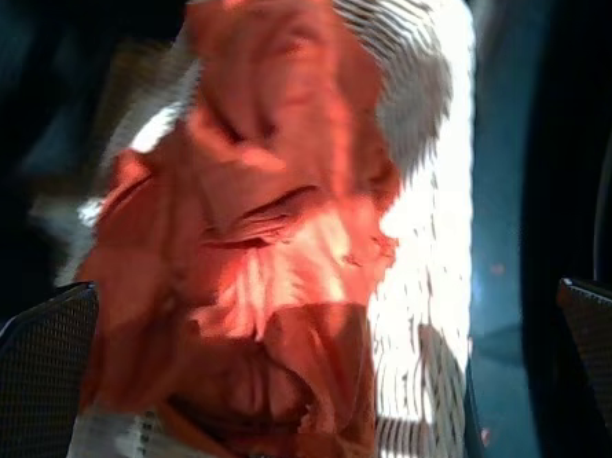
**Question:** Camera-to-point at x=279, y=135 range? A rough figure will do.
**Answer:** Its depth is about 22 cm.

**Question:** Report the depth difference of the point at x=336, y=391 with respect to the point at x=77, y=328. A rough figure will do.
**Answer:** Approximately 11 cm.

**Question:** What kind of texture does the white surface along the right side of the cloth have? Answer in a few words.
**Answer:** A woven, ribbed texture

**Question:** What's the camera's distance to the red garment @ x=257, y=263? A rough figure will do.
**Answer:** It's roughly 21 cm from the lens.

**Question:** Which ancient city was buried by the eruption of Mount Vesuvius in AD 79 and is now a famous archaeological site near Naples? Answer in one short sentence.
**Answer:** The city was Pompeii.

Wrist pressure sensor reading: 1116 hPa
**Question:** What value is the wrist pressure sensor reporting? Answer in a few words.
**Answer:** 1116 hPa

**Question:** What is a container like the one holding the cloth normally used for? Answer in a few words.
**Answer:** Holding laundry or household items

**Question:** So how far is the point at x=285, y=395 from the point at x=336, y=391? A rough figure will do.
**Answer:** Just about 2 cm.

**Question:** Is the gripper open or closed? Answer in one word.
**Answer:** Open

